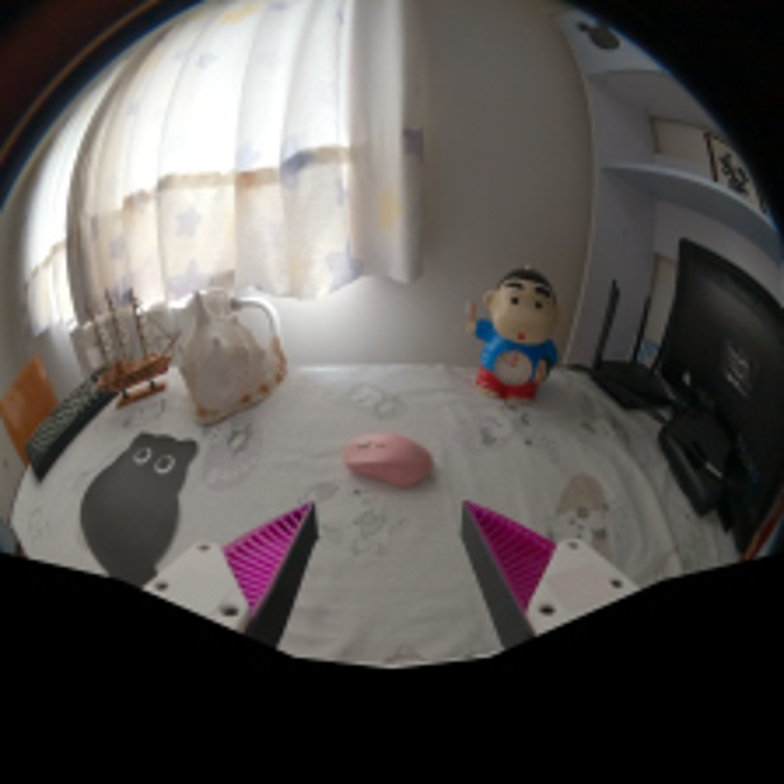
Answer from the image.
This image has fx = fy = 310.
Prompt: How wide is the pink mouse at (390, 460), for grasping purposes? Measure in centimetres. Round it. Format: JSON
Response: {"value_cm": 6}

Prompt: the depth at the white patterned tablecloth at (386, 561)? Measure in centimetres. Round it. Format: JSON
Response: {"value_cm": 28}

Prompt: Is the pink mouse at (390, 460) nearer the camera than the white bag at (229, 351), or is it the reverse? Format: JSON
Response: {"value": "pink mouse"}

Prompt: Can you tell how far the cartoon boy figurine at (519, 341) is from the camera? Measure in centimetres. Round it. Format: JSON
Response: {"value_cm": 44}

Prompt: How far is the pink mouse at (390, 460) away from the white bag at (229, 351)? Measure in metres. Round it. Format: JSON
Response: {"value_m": 0.29}

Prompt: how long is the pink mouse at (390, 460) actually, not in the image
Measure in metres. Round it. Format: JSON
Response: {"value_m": 0.11}

